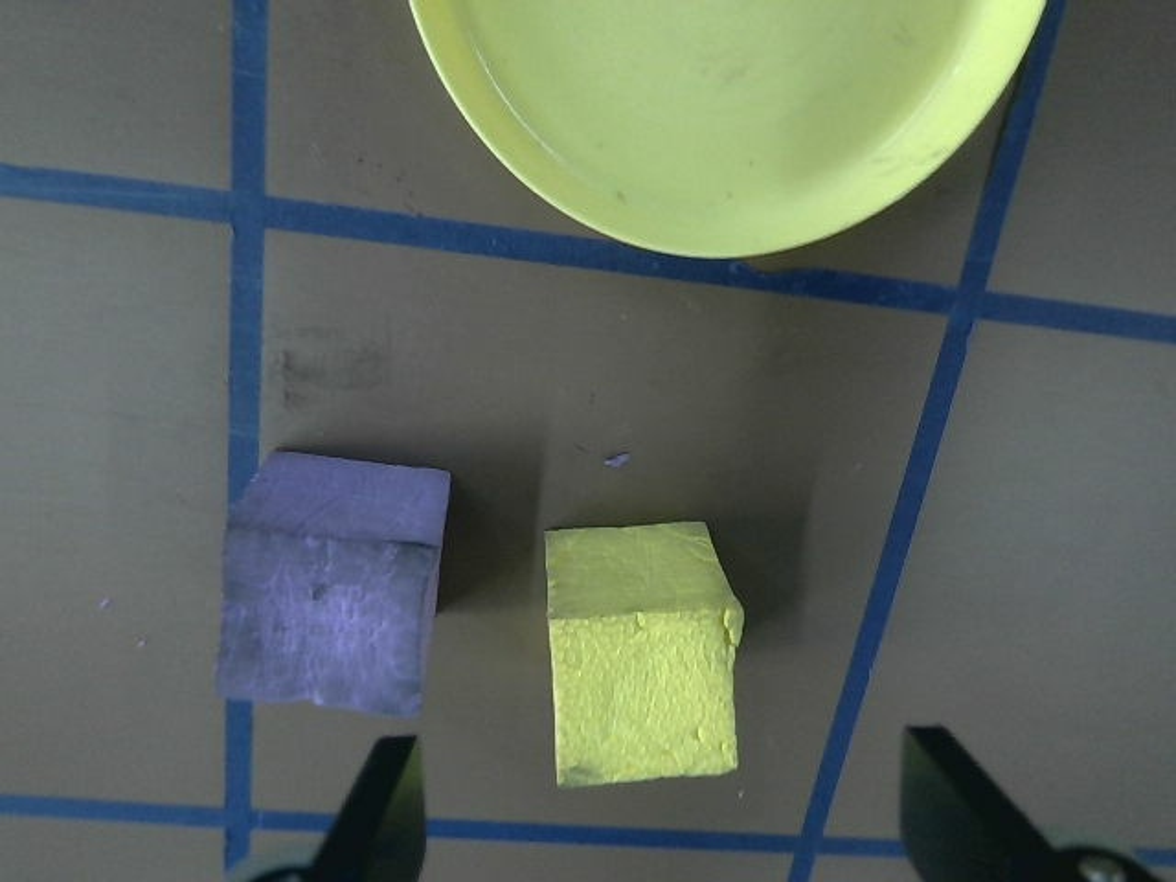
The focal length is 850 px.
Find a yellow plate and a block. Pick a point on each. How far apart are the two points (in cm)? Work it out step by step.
Yellow plate: at (691, 127), depth ≈ 26.1 cm
Block: at (644, 607), depth ≈ 25.7 cm
Difference across the image ≈ 14.7 cm
Depth difference = 26.1 - 25.7 = 0.4 cm
Total distance = sqrt(difference across the image^2 + depth difference^2) = sqrt(14.7^2 + 0.4^2) = 14.7 cm
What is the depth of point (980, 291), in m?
0.29
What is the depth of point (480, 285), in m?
0.28
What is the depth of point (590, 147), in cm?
25.9
